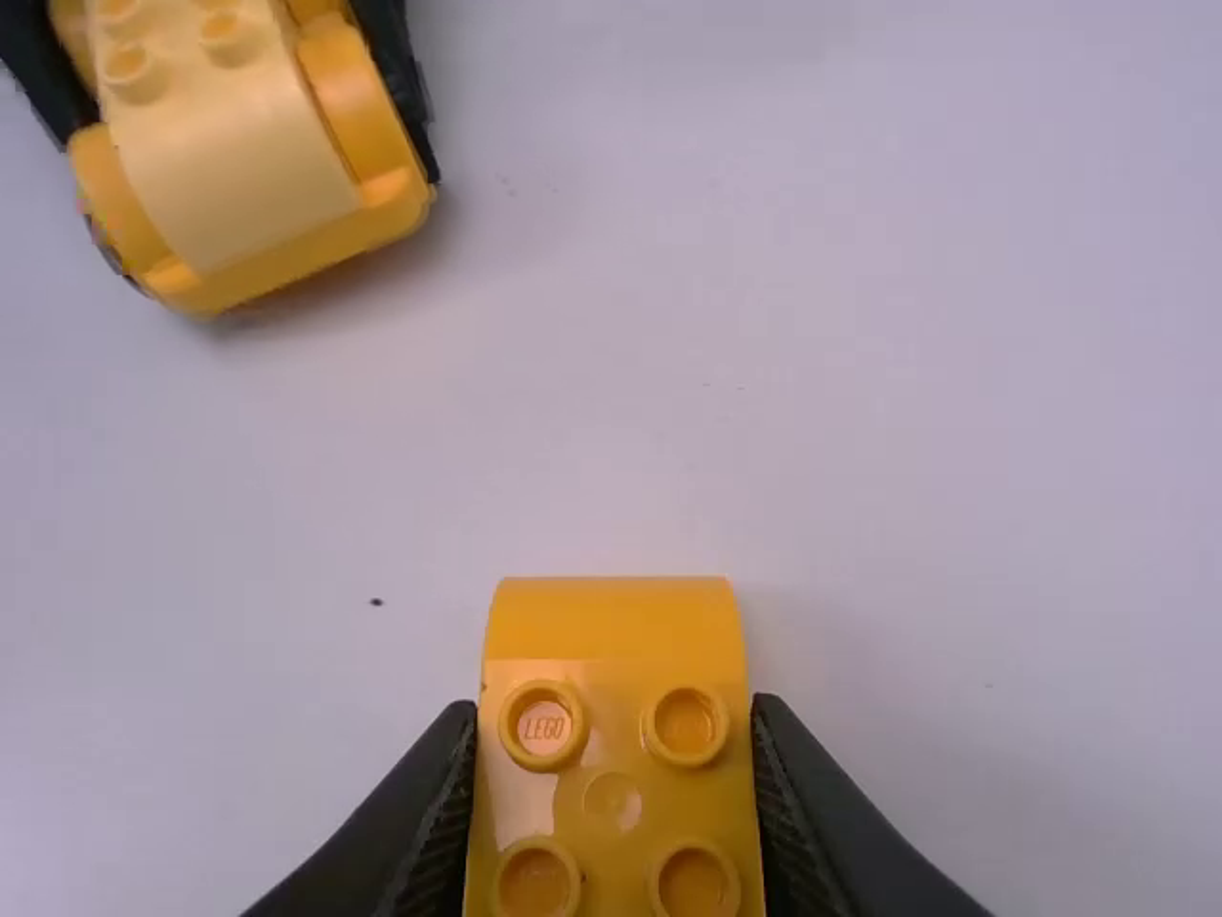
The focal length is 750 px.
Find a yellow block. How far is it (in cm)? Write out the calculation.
Position in the image: (613, 765)
Edge pixels: (478, 747), (749, 747)
Apparent size = 749 − 478 = 271 px
True size ≈ 3.1 cm
Distance = focal length × true size ÷ apparent size = 750 × 3.1 ÷ 271 = 8.6 cm
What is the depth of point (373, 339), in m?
0.15
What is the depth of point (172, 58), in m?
0.12
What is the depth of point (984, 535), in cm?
11.7
